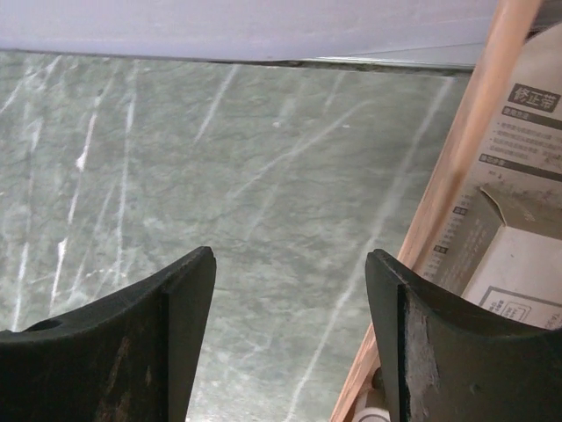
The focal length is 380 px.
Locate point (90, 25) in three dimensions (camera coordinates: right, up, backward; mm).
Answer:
(-153, 150, -315)

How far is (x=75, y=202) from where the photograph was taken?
12.64 inches

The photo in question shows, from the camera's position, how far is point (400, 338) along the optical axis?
93 mm

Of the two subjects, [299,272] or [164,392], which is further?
[299,272]

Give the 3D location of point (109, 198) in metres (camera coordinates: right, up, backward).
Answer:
(-0.135, 0.010, -0.310)

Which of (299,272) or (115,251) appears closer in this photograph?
(299,272)

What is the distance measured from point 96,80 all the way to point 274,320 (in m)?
0.247

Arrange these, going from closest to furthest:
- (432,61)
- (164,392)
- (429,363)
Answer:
(429,363), (164,392), (432,61)

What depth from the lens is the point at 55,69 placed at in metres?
0.344

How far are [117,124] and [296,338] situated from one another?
0.219 meters

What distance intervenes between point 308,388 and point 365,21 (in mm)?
233

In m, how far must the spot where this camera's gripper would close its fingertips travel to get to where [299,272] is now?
0.103

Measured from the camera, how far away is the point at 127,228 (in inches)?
11.83

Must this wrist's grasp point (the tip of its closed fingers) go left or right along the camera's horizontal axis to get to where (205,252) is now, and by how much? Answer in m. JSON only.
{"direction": "left", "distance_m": 0.031}

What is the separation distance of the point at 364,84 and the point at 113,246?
222 mm

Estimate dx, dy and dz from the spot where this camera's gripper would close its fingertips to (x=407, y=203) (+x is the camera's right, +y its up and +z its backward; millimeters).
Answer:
(74, 23, -81)

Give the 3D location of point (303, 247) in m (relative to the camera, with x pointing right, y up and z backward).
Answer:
(0.015, -0.024, -0.251)

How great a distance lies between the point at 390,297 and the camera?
10.3 centimetres

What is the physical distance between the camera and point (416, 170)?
0.230 m

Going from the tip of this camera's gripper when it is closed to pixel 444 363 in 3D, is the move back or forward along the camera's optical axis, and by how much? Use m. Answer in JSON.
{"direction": "back", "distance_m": 0.085}

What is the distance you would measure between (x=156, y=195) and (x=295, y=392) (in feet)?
0.563

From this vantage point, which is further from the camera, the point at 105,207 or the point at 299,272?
the point at 105,207

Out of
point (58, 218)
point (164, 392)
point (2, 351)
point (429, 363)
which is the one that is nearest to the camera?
point (2, 351)

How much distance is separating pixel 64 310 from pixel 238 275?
0.509 ft

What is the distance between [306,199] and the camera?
0.253 metres

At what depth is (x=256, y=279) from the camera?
0.852 feet

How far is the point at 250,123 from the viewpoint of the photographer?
27.3 centimetres
